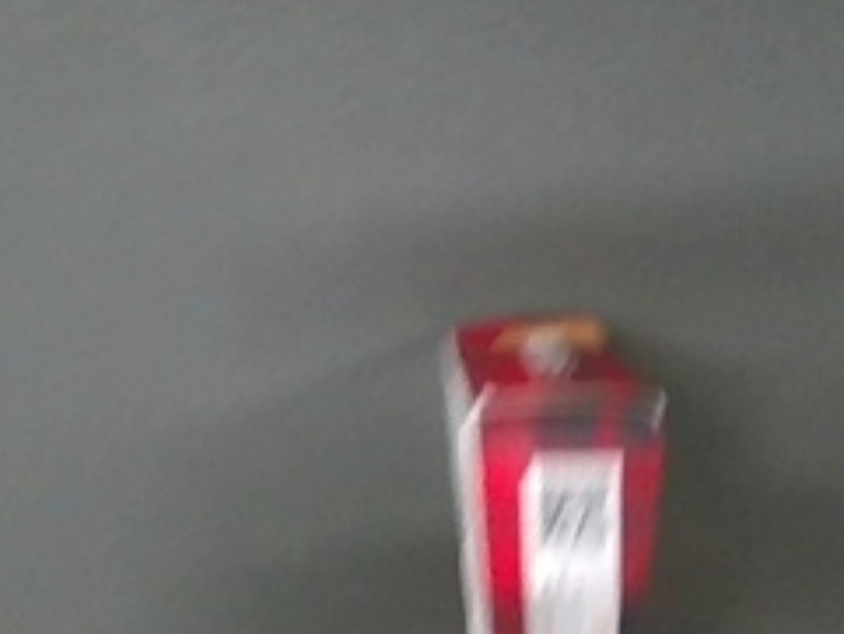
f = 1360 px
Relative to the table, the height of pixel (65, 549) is zero centimetres.
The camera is thirty-seven centimetres above the table.
